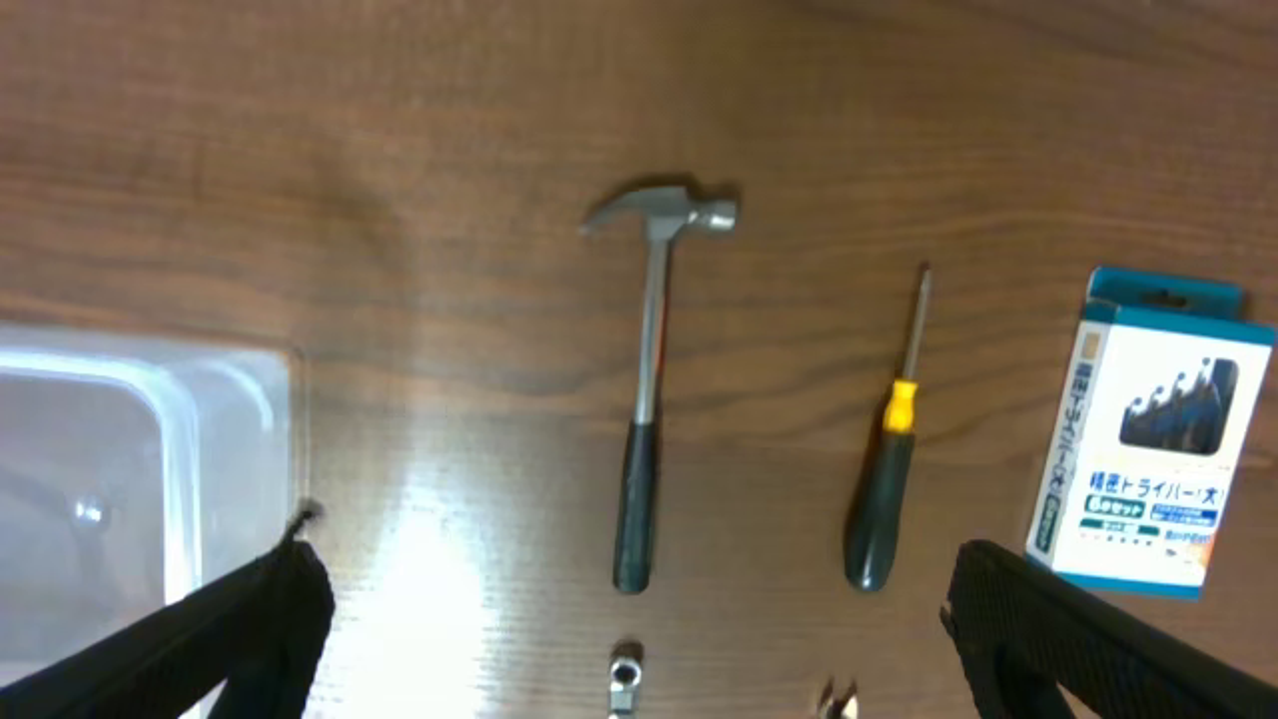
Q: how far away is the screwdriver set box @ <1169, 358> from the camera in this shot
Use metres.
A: 0.283 m.
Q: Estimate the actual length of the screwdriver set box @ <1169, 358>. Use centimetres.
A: Estimated 14.8 cm.
